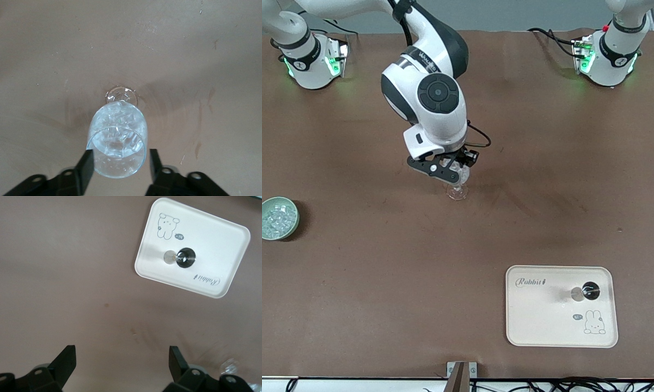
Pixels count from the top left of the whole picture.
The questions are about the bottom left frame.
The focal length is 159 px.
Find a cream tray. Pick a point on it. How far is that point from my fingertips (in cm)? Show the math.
Where the fingertips would meet: pixel (122, 355), depth ≈ 16.4 cm
Cream tray: pixel (213, 241), depth ≈ 47.0 cm
Ahead = object depth − fingertip depth = 47.0 − 16.4 = 30.6 cm
Right of the fingertips ≈ 25.2 cm
Down from the fingertips ≈ -22.5 cm
Straight-line distance = √(ahead² + right² + down²) = √(30.6² + 25.2² + (-22.5)²) = 45.6 cm
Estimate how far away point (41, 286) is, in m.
0.47
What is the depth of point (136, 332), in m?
0.53
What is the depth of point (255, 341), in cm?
57.1
